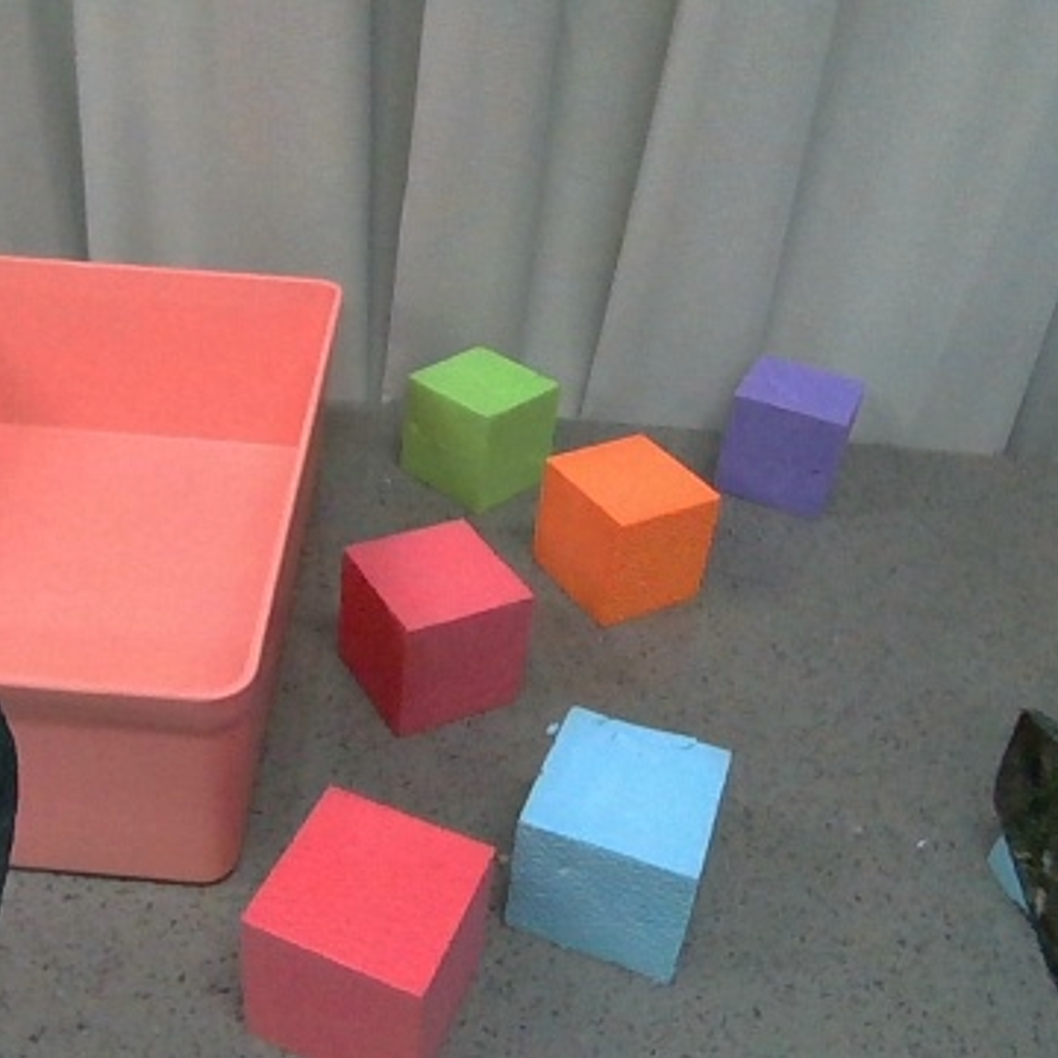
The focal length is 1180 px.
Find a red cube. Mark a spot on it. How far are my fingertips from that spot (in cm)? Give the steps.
Where the fingertips would meet: pixel (507, 748), depth ≈ 10.2 cm
Red cube: pixel (433, 606), depth ≈ 46.9 cm
Ahead = object depth - fingertip depth = 46.9 - 10.2 = 36.7 cm
Right of the fingertips ≈ 0.8 cm
Down from the fingertips ≈ 1.0 cm
Distance = √(ahead² + right² + down²) = √(36.7² + 0.8² + 1.0²) = 36.7 cm
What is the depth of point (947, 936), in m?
0.422
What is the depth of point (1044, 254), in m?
0.656
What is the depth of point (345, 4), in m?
0.612
